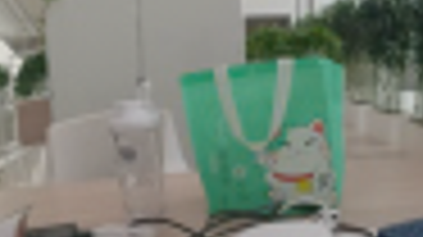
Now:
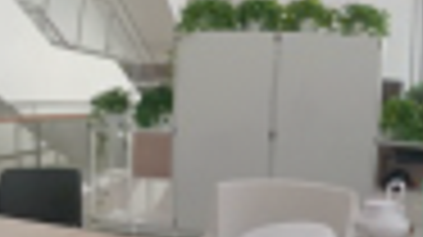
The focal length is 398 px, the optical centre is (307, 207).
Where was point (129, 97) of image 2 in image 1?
[10, 71]
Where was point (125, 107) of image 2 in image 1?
[6, 81]
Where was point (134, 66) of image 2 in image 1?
[20, 40]
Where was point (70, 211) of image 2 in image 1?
out of view
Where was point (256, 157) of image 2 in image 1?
hidden
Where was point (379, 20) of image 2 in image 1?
out of view
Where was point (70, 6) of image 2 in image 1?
out of view
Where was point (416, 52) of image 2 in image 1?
out of view
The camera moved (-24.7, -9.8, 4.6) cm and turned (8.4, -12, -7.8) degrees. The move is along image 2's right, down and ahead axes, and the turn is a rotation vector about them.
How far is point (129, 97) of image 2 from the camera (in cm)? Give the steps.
Same point in image 1: (10, 71)
Lens distortion: too large to triangulate
Depth by eye ≈ 286.8 cm
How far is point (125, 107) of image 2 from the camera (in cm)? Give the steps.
Same point in image 1: (6, 81)
Lens distortion: too large to triangulate
Depth by eye ≈ 285.5 cm
